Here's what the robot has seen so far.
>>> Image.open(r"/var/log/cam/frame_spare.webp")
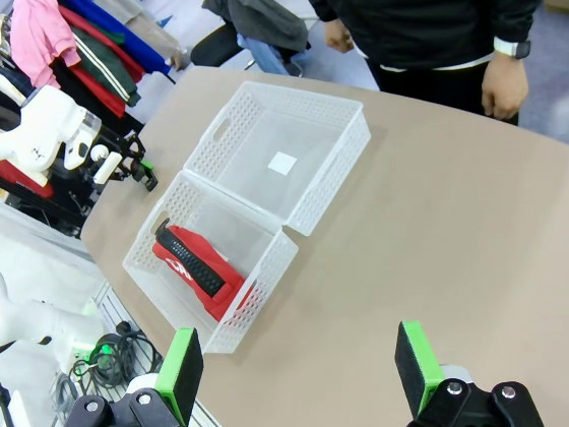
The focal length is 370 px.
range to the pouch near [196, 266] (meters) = 0.508
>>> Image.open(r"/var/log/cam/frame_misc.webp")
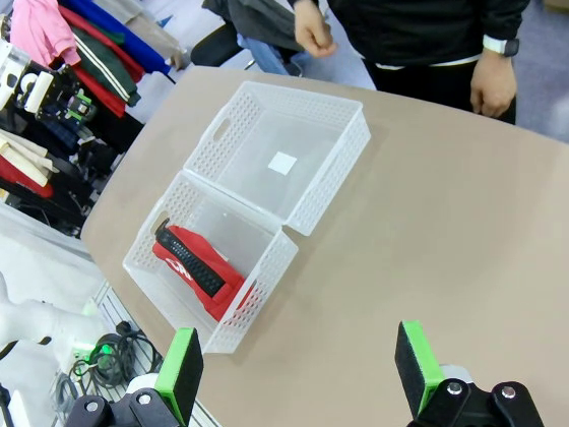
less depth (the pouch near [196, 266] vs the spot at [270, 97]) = pouch near [196, 266]
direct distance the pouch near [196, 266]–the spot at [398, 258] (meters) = 0.278
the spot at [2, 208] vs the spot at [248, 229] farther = spot at [2, 208]
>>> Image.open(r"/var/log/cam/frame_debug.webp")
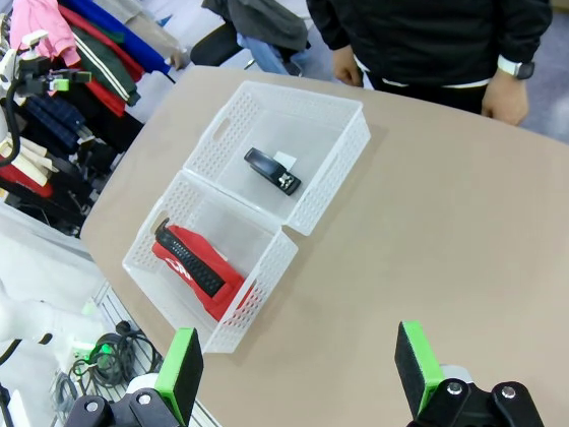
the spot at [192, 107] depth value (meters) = 0.902
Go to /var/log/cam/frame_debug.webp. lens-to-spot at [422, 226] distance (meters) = 0.466
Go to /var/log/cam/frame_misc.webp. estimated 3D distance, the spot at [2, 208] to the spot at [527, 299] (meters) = 2.375
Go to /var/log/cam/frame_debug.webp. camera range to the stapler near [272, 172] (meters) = 0.603
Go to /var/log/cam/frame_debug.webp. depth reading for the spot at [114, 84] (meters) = 1.657
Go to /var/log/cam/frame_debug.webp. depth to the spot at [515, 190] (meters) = 0.414
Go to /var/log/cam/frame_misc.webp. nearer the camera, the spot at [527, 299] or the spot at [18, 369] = spot at [527, 299]
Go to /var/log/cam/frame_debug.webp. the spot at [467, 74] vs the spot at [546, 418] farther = spot at [467, 74]
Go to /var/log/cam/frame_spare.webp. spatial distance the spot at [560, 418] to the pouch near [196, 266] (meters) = 0.506
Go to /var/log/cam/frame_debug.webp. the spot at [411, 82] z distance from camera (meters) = 0.644
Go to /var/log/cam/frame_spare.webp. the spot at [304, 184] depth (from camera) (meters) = 0.600
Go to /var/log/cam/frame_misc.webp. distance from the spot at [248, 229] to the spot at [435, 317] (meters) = 0.339
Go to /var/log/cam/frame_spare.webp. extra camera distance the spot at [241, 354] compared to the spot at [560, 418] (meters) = 0.250
